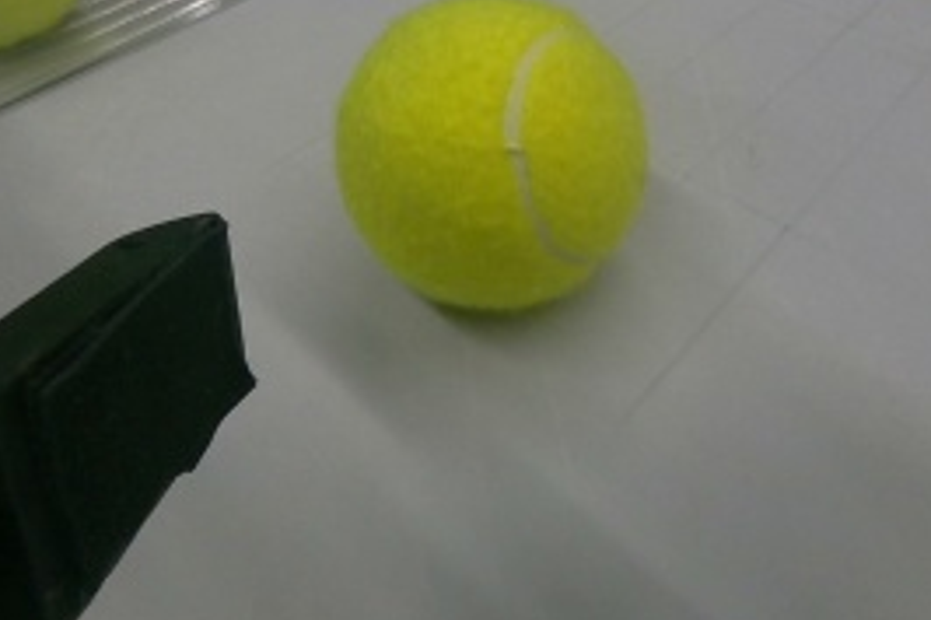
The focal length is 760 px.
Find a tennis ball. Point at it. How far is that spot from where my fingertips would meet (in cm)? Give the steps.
Where the fingertips would meet: at (604, 279), depth ~ 11.2 cm
Tennis ball: at (491, 148), depth ~ 13.0 cm
Forward = object depth - fingertip depth = 13.0 - 11.2 = 1.8 cm
Right of the fingertips ~ -1.8 cm
Down from the fingertips ~ -2.1 cm
Total distance = sqrt(forward**2 + right**2 + down**2) = sqrt(1.8**2 + (-1.8)**2 + (-2.1)**2) = 3.3 cm
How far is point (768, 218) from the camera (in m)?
0.19
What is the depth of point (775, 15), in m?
0.26
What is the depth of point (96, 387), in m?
0.06
